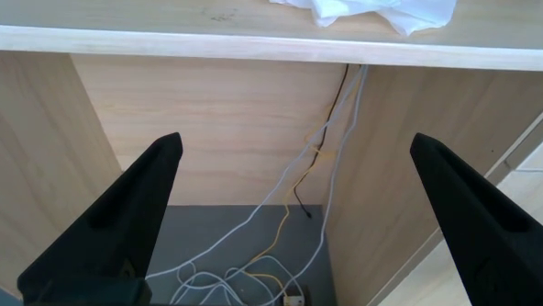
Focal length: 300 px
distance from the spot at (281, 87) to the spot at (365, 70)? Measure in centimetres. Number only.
22.2
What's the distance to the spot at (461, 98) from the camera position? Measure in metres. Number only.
0.435
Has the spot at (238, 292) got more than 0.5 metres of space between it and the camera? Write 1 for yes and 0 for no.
1
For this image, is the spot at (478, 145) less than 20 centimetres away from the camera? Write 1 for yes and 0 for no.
0
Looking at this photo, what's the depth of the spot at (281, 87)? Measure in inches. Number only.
32.2
